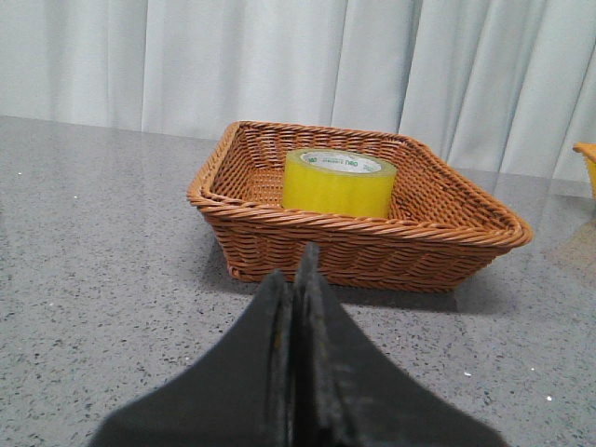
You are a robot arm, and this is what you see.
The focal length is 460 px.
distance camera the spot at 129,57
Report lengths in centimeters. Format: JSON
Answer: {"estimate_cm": 73.3}
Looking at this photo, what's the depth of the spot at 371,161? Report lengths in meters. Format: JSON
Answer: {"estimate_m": 0.481}
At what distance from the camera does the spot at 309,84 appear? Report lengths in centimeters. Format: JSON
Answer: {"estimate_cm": 75.0}
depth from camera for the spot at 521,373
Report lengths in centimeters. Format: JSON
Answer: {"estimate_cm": 27.4}
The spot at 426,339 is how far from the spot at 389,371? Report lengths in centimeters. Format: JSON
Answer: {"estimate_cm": 23.9}
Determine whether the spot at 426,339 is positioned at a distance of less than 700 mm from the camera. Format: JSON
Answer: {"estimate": true}
